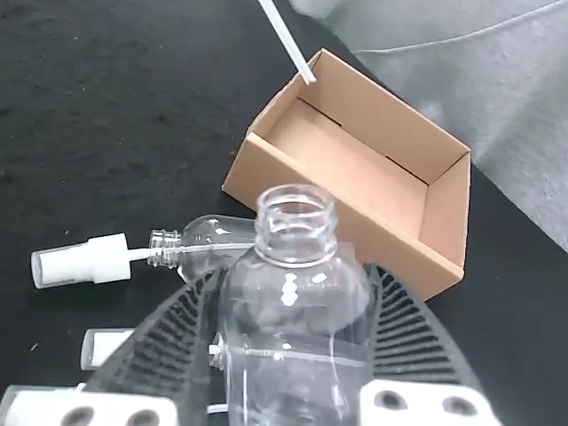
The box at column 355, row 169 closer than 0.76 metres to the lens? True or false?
true

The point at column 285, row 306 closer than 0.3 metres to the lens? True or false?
true

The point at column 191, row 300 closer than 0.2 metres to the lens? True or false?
true

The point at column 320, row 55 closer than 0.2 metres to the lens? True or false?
false

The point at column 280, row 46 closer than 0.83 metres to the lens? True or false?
true

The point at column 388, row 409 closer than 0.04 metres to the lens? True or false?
false

